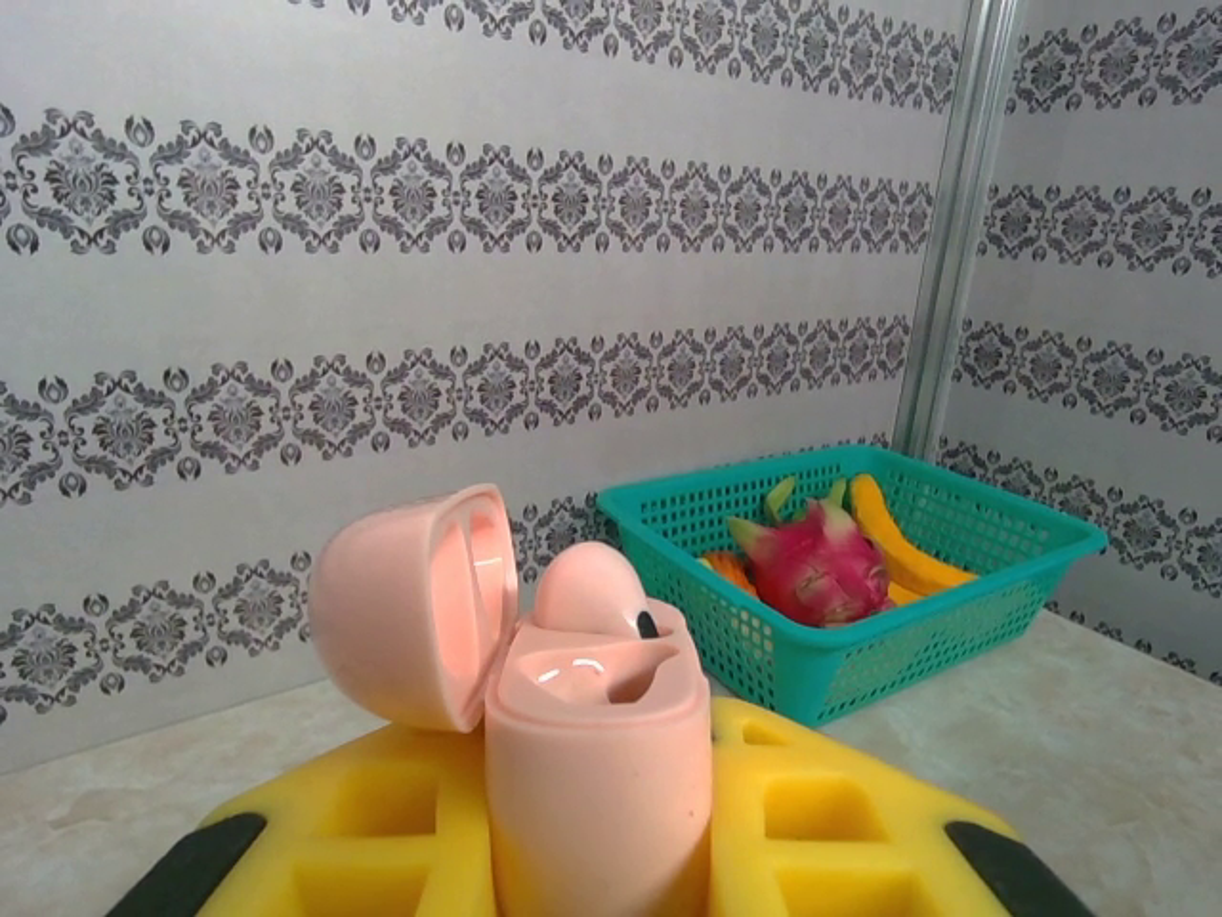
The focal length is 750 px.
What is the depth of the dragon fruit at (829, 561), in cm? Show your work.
Physical span ≈ 10.0 cm
Edge pixels: (752, 579), (879, 551)
Apparent span = √((879 - 752)² + (579 - 551)²) = 130 px
Depth = focal length · physical span / apparent span = 750 · 10.0 / 130 = 57.7 cm
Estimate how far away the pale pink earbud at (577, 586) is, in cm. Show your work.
Physical span ≈ 1.2 cm
Edge pixels: (540, 583), (645, 593)
Apparent span = √((645 - 540)² + (593 - 583)²) = 105 px
Depth = focal length · physical span / apparent span = 750 · 1.2 / 105 = 8.6 cm
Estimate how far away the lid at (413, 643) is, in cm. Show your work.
Physical span ≈ 2.0 cm
Edge pixels: (413, 505), (413, 726)
Apparent span = 726 - 505 = 221 px
Depth = focal length · physical span / apparent span = 750 · 2.0 / 221 = 6.8 cm
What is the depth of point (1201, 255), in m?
0.622
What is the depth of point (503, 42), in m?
0.488
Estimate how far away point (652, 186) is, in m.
0.584
